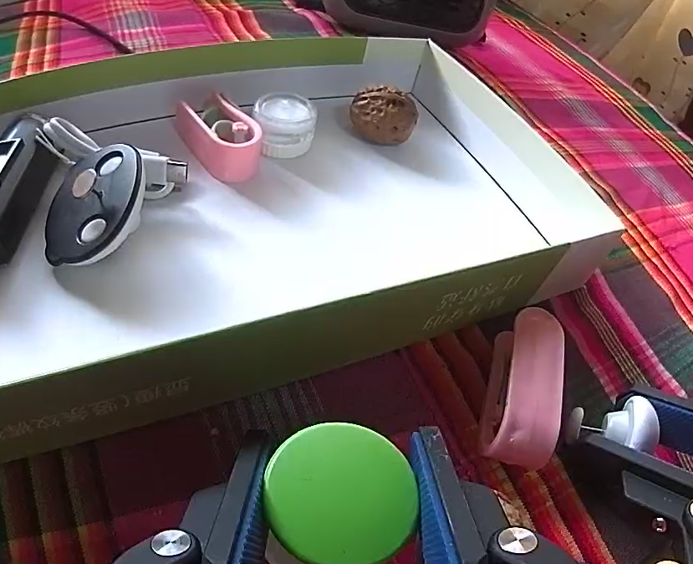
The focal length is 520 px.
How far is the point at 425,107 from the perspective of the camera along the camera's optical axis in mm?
264

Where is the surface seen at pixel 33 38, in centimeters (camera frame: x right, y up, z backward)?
(-19.9, 16.0, -26.0)

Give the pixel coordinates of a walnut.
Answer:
(383, 114)

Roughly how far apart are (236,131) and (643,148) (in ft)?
0.936

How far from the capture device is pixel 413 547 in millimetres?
122

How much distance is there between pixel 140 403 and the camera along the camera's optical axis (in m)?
0.118

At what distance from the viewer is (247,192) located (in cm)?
19.4

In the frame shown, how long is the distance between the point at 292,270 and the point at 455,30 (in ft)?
0.780

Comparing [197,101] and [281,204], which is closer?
[281,204]

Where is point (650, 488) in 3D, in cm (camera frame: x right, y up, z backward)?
(8.6, -5.7, -11.9)

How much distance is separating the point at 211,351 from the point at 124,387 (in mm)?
22

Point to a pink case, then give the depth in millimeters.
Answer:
(220, 136), 202 millimeters

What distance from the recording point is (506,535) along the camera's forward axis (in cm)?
7.7

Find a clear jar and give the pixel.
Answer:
[286, 125]

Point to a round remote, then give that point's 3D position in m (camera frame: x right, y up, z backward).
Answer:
[93, 212], at (-0.081, 0.023, -0.150)

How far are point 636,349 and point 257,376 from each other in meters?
0.153

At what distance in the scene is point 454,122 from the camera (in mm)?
248

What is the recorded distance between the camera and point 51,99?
181 mm

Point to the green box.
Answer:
(206, 379)

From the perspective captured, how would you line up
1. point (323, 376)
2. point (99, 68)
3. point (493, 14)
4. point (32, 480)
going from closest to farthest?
point (32, 480)
point (323, 376)
point (99, 68)
point (493, 14)

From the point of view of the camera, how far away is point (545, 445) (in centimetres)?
12.9

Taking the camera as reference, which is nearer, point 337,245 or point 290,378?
point 290,378

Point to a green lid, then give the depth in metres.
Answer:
(340,494), 0.098 metres
